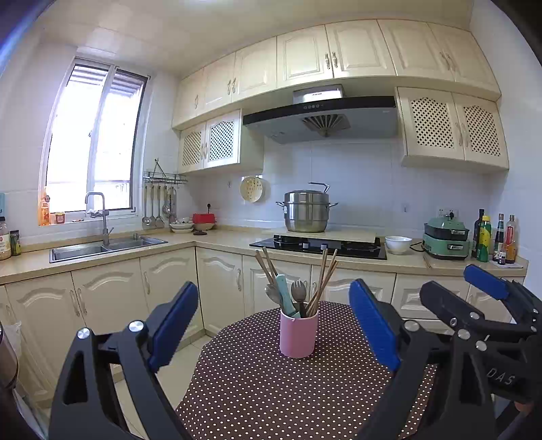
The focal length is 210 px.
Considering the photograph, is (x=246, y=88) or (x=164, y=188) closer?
(x=246, y=88)

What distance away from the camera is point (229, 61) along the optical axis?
1268 mm

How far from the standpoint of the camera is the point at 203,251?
131.8cm

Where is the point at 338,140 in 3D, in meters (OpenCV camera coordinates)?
(0.480, -0.631, 1.379)

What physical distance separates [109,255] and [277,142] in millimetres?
1418

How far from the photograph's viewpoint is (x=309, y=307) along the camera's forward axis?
0.436 metres

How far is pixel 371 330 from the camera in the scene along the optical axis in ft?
0.280

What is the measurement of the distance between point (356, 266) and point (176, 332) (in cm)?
88.5

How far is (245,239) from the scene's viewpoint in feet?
4.673

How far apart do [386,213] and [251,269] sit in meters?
0.957

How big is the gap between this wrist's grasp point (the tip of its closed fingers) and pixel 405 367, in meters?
0.094

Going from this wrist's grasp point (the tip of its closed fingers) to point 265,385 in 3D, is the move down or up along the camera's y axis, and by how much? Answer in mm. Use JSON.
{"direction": "down", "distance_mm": 261}

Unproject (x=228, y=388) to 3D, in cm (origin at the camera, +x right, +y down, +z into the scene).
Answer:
(-8.0, 29.6, 29.1)

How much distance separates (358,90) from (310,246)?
100.9 cm

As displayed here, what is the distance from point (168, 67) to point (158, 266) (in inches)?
70.24

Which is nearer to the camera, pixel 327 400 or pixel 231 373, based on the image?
pixel 327 400

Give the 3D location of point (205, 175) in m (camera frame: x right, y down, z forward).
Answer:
(-0.657, -0.497, 1.911)

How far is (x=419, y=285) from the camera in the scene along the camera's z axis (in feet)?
2.376

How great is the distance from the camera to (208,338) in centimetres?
138.4

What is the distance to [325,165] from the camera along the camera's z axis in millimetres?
1451

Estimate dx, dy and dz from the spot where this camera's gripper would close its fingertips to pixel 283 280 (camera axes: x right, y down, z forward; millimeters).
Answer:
(23, 82, 312)

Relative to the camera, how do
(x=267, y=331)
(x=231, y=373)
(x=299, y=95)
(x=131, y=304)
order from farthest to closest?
(x=299, y=95)
(x=131, y=304)
(x=267, y=331)
(x=231, y=373)

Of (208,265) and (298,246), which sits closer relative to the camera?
(298,246)

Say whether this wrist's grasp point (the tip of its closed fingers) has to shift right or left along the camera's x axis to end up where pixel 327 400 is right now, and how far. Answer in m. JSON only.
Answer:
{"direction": "right", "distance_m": 0.095}

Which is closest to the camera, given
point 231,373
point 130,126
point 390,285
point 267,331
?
point 231,373

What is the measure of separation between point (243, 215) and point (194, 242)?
0.613 metres

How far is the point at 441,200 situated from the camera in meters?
1.063
